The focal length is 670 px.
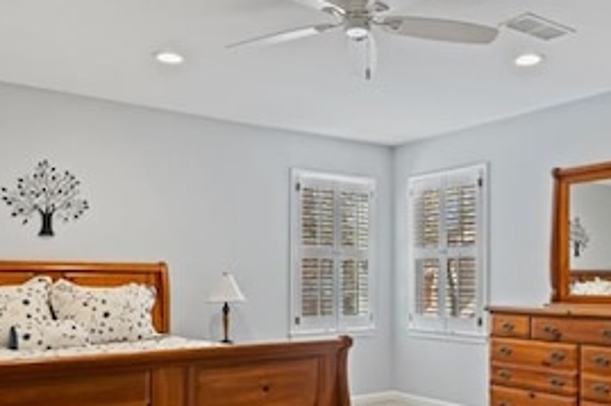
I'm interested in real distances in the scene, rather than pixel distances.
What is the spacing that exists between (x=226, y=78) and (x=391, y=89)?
111cm

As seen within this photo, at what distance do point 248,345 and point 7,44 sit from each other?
232 cm

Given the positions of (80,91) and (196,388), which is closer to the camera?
(196,388)

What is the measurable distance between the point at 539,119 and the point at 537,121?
0.08ft

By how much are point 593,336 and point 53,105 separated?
3892mm

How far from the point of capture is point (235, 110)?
17.3ft

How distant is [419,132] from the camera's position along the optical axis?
5.96 metres

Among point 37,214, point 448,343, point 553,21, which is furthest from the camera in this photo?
point 448,343

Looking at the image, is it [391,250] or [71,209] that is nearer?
[71,209]

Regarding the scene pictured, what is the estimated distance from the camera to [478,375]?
5.38 m

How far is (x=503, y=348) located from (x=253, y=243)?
2.17 metres

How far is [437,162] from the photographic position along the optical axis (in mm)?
6074

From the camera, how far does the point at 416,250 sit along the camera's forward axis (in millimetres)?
6159

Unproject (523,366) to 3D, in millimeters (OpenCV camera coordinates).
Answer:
(1520, 1141, 4493)

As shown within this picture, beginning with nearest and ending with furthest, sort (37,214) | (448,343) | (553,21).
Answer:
(553,21) < (37,214) < (448,343)

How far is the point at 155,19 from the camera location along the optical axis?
351cm

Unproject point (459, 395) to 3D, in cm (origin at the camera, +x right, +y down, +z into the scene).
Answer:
(132, 165, 552)

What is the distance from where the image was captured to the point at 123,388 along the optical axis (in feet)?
8.09

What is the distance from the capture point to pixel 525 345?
14.8 feet

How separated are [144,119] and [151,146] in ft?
0.67

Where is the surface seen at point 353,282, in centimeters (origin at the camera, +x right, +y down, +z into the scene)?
(45, 75, 612)

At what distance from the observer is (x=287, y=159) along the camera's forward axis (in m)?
5.87
